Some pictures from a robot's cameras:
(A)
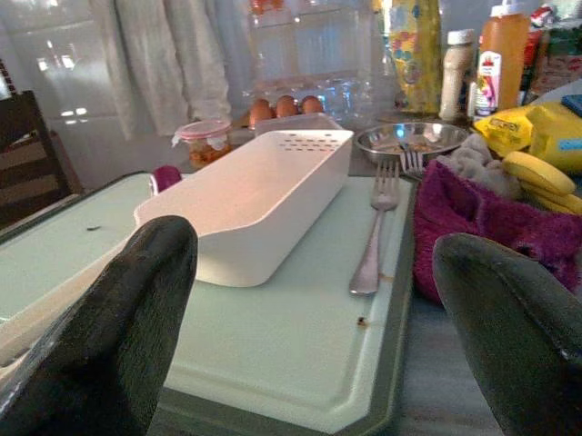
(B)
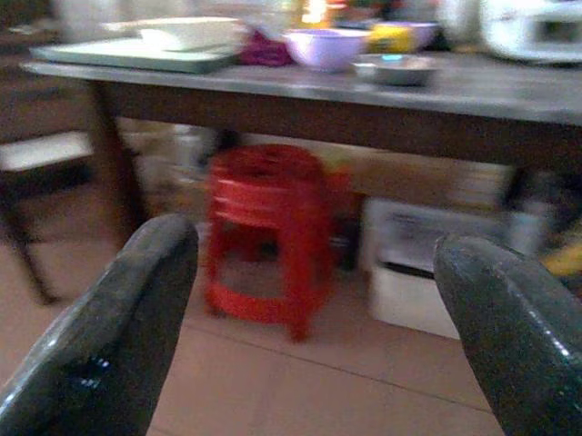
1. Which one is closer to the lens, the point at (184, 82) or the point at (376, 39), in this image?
the point at (184, 82)
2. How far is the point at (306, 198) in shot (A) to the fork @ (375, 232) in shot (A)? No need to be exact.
6 centimeters
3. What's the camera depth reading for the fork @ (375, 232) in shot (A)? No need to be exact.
28 centimeters
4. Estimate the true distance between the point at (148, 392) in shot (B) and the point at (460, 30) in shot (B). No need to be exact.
115 centimeters
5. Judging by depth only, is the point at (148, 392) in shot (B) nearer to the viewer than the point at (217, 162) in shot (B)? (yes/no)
yes
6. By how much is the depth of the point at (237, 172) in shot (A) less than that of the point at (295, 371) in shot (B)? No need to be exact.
59 centimeters
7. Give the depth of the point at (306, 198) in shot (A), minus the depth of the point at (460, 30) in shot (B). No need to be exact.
-70 centimeters
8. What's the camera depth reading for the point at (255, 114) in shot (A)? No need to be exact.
62 centimeters
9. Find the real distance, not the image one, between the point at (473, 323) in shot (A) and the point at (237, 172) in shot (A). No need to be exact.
30 centimeters
